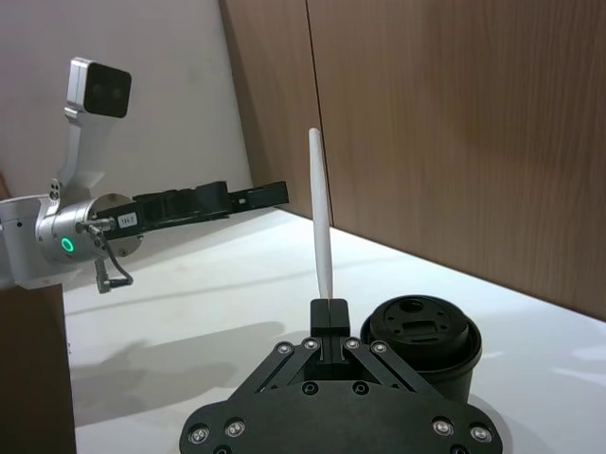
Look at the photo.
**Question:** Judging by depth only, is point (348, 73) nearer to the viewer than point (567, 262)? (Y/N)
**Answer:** N.

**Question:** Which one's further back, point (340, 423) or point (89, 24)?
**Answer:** Point (89, 24).

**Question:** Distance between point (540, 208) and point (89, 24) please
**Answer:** Approximately 92.5 centimetres.

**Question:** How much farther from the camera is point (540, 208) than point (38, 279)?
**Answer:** Approximately 7.3 centimetres.

